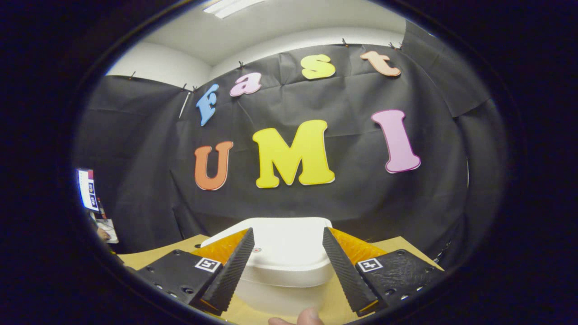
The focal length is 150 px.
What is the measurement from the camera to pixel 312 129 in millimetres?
601

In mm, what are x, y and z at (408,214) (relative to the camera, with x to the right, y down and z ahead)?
(508, 234, 429)

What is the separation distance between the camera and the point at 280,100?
66.7 cm

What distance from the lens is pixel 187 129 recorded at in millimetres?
848

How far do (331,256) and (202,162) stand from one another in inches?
34.48

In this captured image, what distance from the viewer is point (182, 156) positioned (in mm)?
793

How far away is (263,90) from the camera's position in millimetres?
702

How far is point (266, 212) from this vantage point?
0.62 m

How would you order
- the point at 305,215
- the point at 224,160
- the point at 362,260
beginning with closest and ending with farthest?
the point at 362,260
the point at 305,215
the point at 224,160

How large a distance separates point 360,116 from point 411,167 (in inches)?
12.94

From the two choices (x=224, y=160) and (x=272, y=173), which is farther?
(x=224, y=160)

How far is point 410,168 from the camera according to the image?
1.396 feet

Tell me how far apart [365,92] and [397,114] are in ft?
0.65

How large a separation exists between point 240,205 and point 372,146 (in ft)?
2.19

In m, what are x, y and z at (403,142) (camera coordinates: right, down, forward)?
(0.455, -0.112, 0.443)

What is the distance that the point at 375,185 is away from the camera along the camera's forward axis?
483 mm

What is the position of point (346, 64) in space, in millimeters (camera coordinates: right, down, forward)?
(314, -664, 570)

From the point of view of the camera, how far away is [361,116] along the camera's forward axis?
1.770ft

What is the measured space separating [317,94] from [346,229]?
2.324ft

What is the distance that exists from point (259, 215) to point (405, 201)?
25.78 inches

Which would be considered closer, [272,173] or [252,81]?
[272,173]

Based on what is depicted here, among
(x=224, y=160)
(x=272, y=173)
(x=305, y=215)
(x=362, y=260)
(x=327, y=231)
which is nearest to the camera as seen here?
(x=362, y=260)

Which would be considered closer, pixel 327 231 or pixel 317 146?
pixel 327 231
